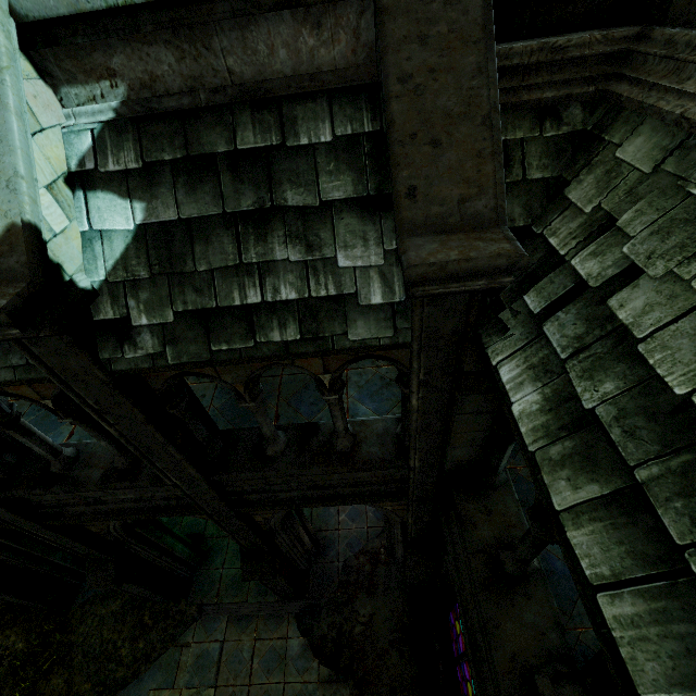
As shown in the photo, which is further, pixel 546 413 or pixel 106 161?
pixel 106 161

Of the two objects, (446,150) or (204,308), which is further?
(204,308)

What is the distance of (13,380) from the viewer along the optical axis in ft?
10.5

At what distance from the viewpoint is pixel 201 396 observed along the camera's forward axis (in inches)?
280

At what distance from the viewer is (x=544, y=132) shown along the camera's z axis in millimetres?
2742

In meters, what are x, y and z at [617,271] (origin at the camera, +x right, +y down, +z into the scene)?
(1.61, -0.46, 2.09)

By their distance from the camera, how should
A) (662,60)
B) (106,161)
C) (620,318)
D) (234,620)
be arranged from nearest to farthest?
1. (620,318)
2. (662,60)
3. (106,161)
4. (234,620)

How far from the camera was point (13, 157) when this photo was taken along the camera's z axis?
7.78 ft

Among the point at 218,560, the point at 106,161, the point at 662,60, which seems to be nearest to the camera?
the point at 662,60

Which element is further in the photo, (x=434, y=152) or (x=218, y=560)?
(x=218, y=560)

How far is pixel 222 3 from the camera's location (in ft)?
8.17

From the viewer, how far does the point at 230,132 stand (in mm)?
2863

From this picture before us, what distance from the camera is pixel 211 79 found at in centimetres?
286

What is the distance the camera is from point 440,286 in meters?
2.13

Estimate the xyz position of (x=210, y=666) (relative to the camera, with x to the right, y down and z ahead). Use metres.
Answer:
(-3.27, 7.56, 8.27)

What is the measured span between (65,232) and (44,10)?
4.90ft

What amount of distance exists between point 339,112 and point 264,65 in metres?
0.71

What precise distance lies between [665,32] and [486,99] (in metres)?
1.49

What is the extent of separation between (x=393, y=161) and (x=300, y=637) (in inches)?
411

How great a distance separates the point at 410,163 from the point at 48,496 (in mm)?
7001

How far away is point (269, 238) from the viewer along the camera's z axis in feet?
9.62

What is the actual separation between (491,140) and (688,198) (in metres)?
1.12

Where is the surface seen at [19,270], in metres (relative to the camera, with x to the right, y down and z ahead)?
(-2.29, -0.54, 2.43)
